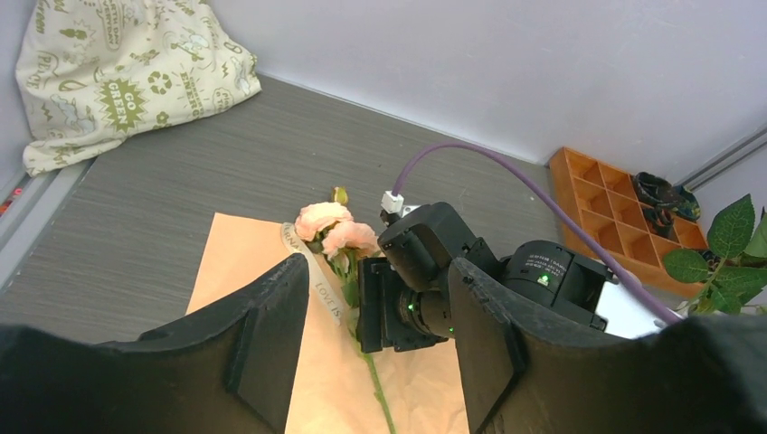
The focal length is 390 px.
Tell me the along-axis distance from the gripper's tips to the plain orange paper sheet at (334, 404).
0.039 meters
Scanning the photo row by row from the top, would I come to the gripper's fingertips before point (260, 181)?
No
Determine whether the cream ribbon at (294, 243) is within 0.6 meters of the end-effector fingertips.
Yes
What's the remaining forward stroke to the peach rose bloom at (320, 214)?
0.241 meters
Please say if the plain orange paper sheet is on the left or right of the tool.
Left
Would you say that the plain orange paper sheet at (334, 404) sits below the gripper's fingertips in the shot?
Yes
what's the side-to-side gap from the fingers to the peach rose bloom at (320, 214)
Left 0.077 meters
